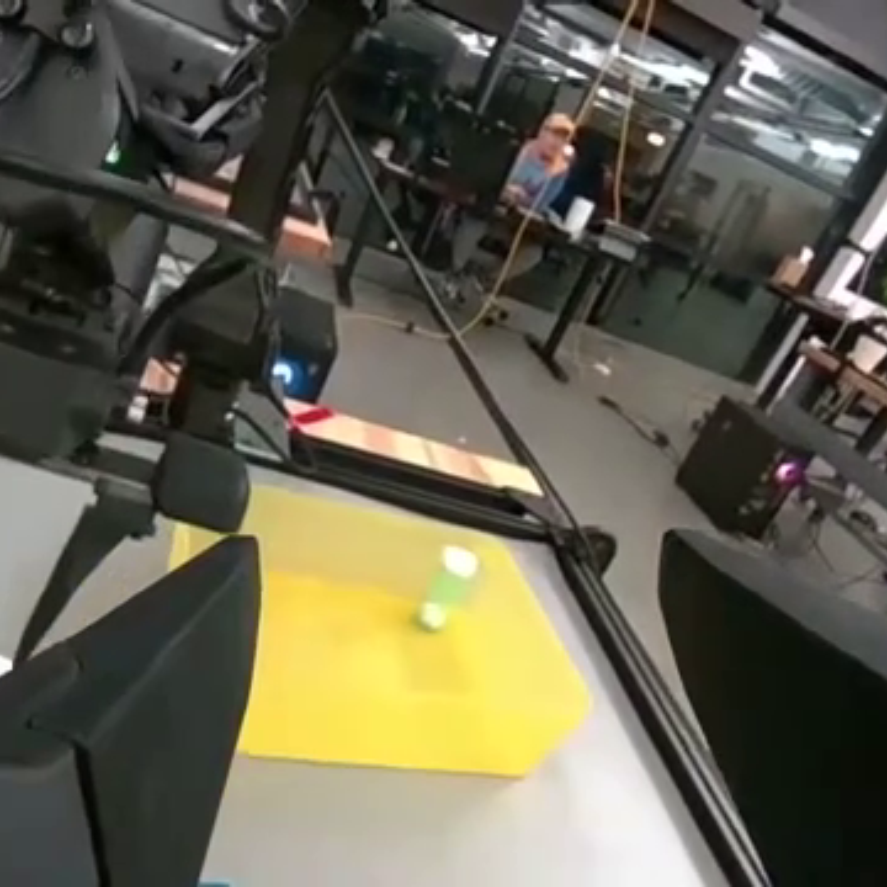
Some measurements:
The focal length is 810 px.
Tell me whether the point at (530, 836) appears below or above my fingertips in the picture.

Below.

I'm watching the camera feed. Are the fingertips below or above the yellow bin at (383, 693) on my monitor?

Above.

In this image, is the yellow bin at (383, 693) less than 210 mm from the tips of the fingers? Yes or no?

No.

